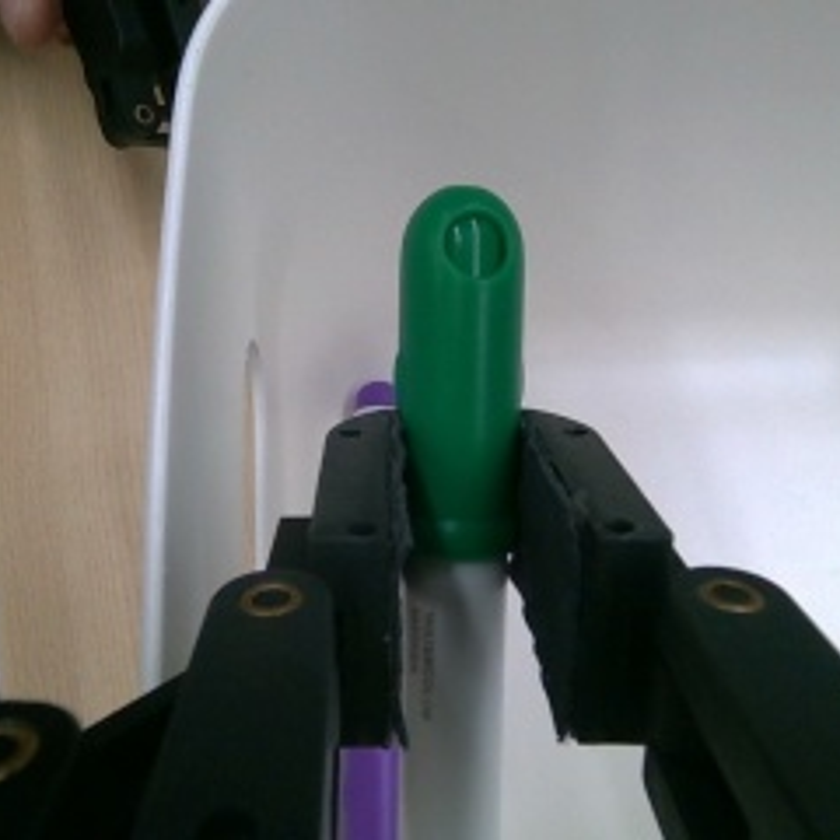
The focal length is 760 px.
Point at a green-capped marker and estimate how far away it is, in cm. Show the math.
Position in the image: (460, 372)
Opposite edges: (453, 558), (464, 187)
Size in pixels = √((464 − 453)² + (558 − 187)²) = 371 px
Physical size ≈ 4.7 cm
Depth = focal length × physical size / size in pixels = 760 × 4.7 / 371 = 9.6 cm
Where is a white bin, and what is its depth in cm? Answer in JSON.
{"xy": [813, 183], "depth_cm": 17.0}
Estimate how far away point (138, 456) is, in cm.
23.0
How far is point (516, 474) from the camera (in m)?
0.101
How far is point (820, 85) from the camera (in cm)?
14.2
